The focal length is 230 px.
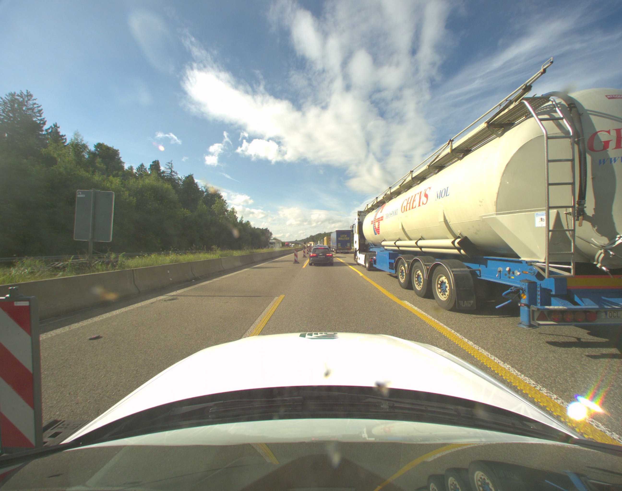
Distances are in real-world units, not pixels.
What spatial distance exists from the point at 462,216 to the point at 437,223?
105 cm

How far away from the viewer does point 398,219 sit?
8018mm

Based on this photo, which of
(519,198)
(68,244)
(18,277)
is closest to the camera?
(519,198)

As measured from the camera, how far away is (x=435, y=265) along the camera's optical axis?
5780mm

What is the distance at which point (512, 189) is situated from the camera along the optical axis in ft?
11.4

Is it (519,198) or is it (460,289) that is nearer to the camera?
(519,198)

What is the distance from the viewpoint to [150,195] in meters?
38.3

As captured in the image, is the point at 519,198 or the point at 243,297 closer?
the point at 519,198

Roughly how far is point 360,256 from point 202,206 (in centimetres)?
5402

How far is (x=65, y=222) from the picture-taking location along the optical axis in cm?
2553

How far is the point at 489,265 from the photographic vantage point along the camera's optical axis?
4.73m

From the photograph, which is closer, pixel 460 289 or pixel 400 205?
pixel 460 289

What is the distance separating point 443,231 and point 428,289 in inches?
60.5

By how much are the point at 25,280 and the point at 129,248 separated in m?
36.4

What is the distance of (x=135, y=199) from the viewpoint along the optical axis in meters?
36.9

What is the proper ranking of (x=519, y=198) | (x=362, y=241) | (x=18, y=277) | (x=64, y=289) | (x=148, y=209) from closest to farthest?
(x=519, y=198) < (x=18, y=277) < (x=64, y=289) < (x=362, y=241) < (x=148, y=209)

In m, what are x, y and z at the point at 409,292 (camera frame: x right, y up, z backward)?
(2.97, -1.49, -7.32)

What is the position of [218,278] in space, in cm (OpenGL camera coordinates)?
(-461, -163, -1113)

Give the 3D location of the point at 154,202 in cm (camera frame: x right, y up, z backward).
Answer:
(-2644, 671, -3834)

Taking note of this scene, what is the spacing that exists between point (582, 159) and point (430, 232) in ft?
11.3

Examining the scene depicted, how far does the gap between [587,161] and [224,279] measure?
11351 millimetres

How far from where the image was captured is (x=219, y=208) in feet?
216

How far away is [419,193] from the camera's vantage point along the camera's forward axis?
656 centimetres
